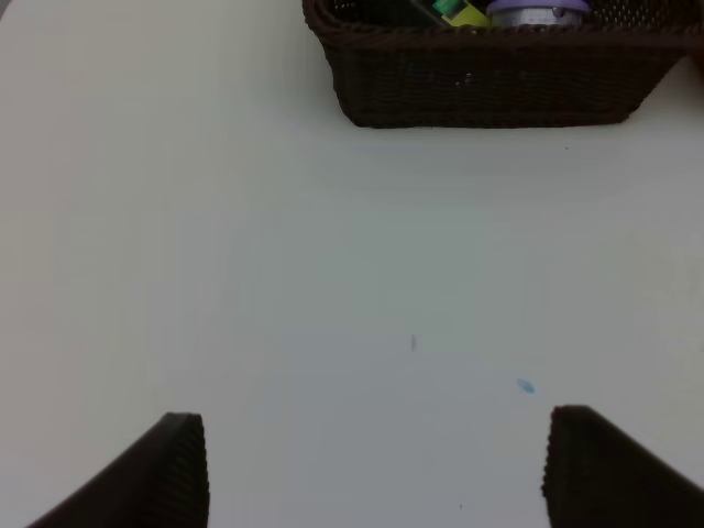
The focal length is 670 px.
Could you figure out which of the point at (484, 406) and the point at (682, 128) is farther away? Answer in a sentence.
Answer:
My answer is the point at (682, 128).
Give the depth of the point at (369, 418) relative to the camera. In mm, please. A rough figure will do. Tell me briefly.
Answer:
393 millimeters, roughly.
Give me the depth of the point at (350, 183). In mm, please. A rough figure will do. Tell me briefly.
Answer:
Roughly 511 millimeters.
